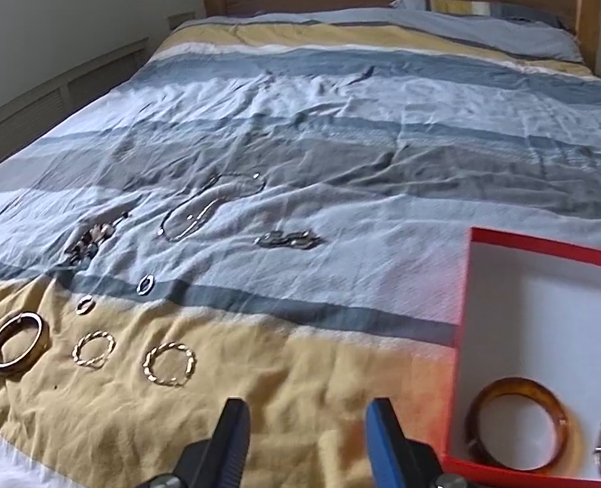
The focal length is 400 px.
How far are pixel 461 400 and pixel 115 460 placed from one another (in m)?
0.234

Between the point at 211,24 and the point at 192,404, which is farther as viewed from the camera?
the point at 211,24

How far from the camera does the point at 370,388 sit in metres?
0.255

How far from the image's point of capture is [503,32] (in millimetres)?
1236

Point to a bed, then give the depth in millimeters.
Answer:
(314, 139), 603 millimeters

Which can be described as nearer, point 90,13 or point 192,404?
point 192,404

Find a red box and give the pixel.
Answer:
[465,335]

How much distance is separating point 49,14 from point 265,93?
1.393 metres

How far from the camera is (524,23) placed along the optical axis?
48.73 inches

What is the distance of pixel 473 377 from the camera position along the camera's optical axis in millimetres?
251

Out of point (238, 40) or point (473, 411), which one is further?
point (238, 40)

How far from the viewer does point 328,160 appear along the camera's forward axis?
534mm

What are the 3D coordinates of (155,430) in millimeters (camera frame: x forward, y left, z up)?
(228, 95, -117)

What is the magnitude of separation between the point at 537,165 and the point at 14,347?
0.672 meters

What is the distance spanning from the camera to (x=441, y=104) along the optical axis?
0.713 metres

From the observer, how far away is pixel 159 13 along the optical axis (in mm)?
1890

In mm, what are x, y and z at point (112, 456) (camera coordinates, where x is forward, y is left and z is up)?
(215, 125, -134)

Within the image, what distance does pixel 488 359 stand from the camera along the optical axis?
0.261 m

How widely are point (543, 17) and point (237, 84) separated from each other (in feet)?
4.321
